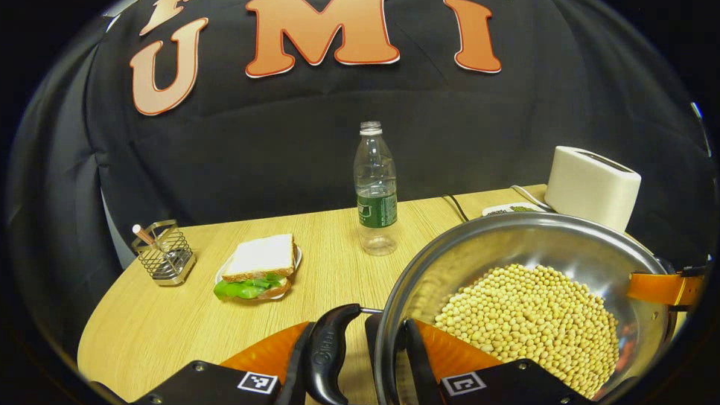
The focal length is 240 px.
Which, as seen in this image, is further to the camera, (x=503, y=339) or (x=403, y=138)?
(x=403, y=138)

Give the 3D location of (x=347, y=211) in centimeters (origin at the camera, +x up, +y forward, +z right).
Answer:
(-2.4, 54.4, -2.9)

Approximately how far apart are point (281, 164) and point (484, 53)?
630 millimetres

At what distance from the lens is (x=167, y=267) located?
32.3 centimetres

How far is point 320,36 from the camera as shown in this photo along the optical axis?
42.9 centimetres

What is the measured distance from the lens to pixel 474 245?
6.65 inches

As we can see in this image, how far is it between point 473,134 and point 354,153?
1.066 feet

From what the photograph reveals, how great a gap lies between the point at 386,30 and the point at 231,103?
0.433 meters

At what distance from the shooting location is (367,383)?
17.2 centimetres

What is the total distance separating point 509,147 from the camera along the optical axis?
1.880ft

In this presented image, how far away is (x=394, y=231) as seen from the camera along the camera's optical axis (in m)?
0.372

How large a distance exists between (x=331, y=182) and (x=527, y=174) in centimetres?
60.9

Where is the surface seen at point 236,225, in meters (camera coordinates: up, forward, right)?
(-0.063, 0.520, -0.300)

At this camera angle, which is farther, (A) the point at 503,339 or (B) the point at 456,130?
(B) the point at 456,130

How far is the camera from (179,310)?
0.863 ft

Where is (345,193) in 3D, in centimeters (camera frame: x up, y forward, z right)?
(2.8, 63.7, -3.8)

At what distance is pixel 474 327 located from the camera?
138mm

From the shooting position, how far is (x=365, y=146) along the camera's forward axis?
0.321 metres

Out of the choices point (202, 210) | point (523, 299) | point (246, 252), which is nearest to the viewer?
point (523, 299)

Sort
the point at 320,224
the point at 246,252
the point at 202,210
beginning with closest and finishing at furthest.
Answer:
1. the point at 246,252
2. the point at 320,224
3. the point at 202,210

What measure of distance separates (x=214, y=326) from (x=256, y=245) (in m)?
0.170

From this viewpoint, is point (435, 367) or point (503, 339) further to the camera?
point (503, 339)

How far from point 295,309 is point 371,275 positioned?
123 mm
